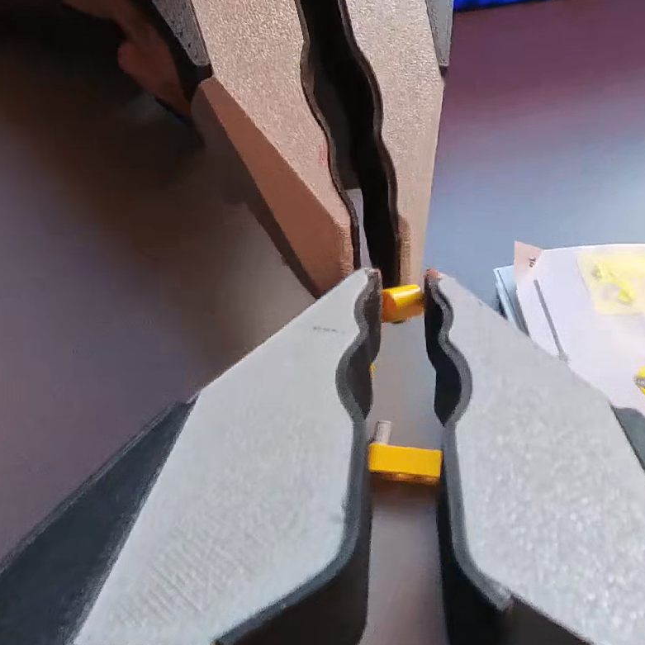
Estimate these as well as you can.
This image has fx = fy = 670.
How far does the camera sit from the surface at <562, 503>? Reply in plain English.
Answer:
In this image, the depth of the surface at <562, 503> is roughly 0.076 m.
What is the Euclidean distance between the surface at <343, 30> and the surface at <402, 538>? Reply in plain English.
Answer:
Between the surface at <343, 30> and the surface at <402, 538>, the distance is 0.132 m.
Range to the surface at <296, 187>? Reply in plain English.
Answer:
Relative to the camera, the surface at <296, 187> sits at a depth of 0.153 m.
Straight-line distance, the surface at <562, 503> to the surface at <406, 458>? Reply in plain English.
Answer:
The distance from the surface at <562, 503> to the surface at <406, 458> is 0.110 m.
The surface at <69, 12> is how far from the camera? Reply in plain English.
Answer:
The distance between the lens and the surface at <69, 12> is 0.308 m.
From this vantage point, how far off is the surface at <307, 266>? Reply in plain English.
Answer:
The surface at <307, 266> is at a depth of 0.158 m.
